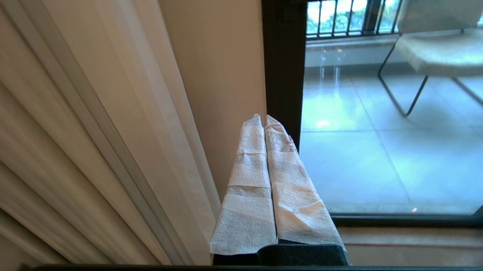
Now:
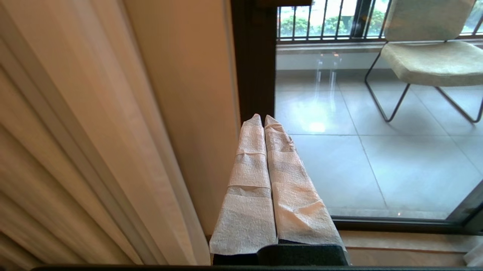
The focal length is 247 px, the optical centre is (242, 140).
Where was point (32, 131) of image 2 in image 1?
[70, 138]
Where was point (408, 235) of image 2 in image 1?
[435, 230]
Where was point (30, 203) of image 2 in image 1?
[68, 208]
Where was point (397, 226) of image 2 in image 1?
[423, 221]
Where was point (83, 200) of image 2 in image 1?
[116, 204]
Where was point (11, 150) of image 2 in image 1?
[52, 157]
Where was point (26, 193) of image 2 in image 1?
[64, 198]
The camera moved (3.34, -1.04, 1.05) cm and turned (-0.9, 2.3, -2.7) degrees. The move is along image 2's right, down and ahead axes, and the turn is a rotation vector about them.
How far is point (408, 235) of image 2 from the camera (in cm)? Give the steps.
Match in image 1: (435, 230)
Lens distortion: small
With the camera's turn undone = (435, 230) rotated by (0.9, -2.3, 2.7) degrees = (414, 232)
Disparity in x = 414 − 408 = 6 px, too small to triangulate
Estimated depth ≈ 104.4 cm
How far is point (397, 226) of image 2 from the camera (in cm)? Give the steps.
Match in image 1: (423, 221)
Lens distortion: small
With the camera's turn undone = (423, 221) rotated by (0.9, -2.3, 2.7) degrees = (404, 222)
Disparity in x = 404 − 397 = 7 px, too small to triangulate
Estimated depth ≈ 104.2 cm
